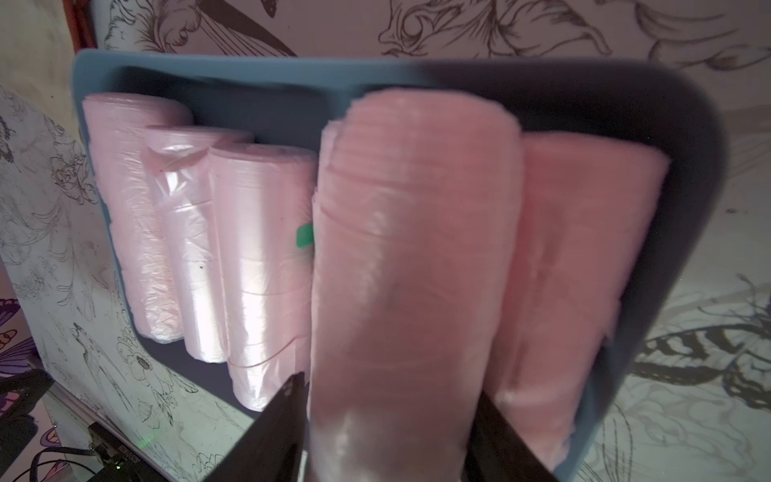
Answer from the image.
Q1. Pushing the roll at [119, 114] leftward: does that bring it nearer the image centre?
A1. no

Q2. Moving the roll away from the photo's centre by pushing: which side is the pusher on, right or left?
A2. right

